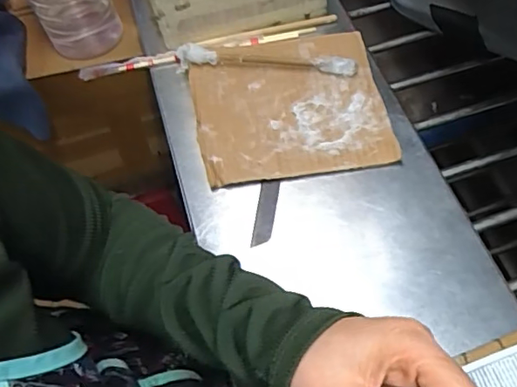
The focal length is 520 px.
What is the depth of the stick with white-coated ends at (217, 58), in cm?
55.2
